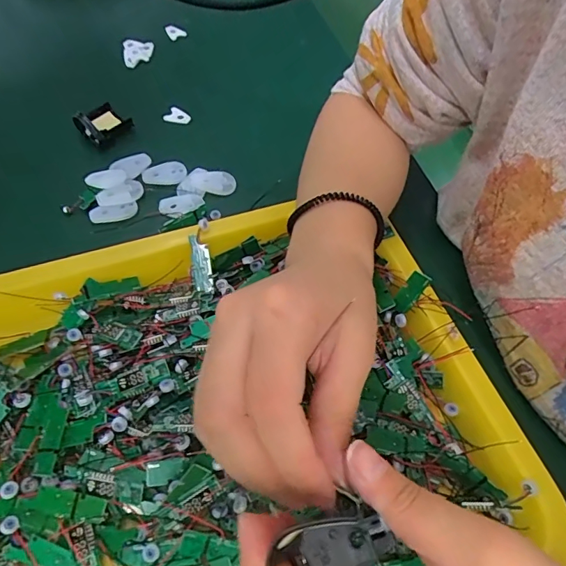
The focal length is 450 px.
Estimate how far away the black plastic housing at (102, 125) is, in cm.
39.5
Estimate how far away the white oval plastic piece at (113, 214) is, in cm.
35.0
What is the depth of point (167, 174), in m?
0.372
